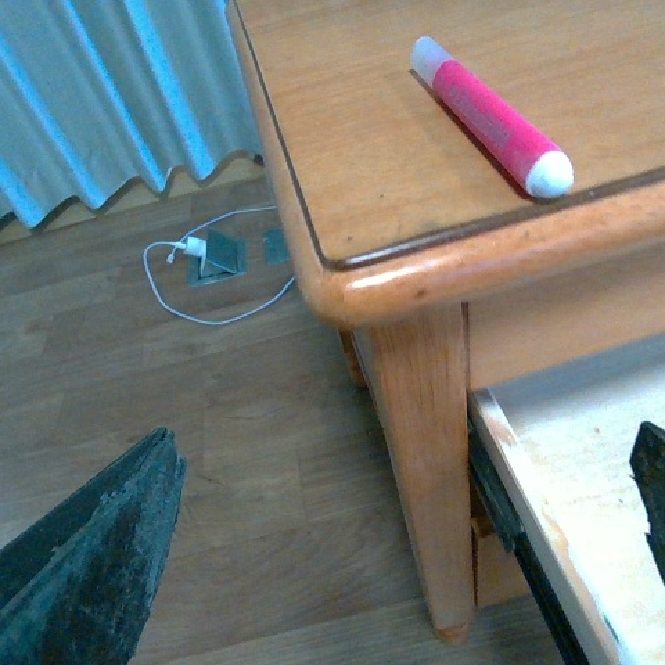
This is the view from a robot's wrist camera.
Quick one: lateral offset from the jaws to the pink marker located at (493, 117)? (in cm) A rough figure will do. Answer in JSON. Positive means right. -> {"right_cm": 4}
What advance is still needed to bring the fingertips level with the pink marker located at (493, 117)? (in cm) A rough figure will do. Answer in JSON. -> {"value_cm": 13}
